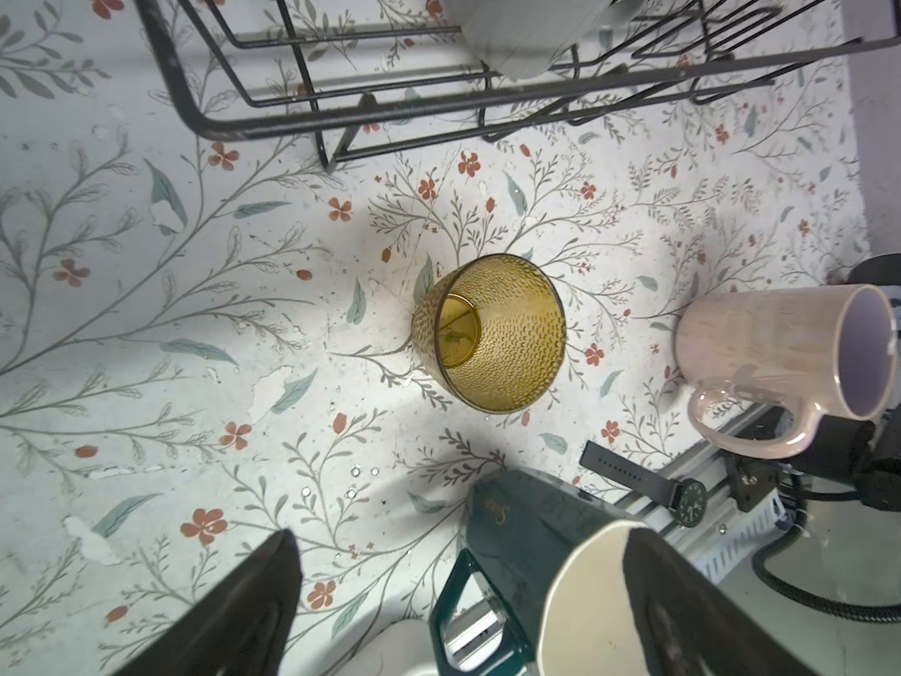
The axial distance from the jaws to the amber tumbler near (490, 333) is 15.8 centimeters.
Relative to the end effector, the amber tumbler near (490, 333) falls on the right.
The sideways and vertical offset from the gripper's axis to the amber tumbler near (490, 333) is 1.0 centimeters to the right and 2.3 centimeters down.
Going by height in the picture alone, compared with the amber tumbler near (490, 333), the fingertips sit lower.
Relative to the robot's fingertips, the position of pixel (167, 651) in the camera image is lower.
